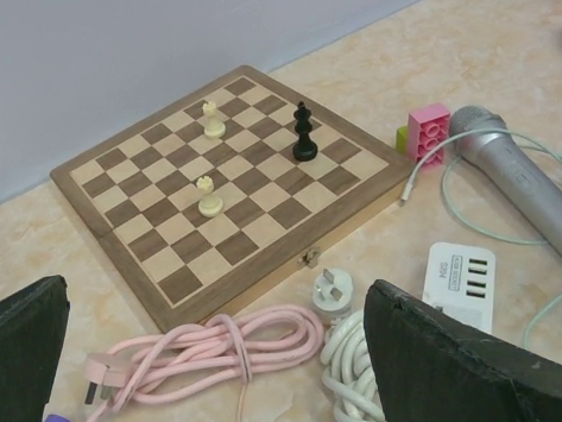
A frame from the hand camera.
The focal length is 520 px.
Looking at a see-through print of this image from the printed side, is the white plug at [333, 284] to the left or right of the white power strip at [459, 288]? left
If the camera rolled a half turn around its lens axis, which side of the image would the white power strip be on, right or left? left
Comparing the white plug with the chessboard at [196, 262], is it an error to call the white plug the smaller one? no
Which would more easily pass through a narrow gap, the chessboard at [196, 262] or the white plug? the white plug
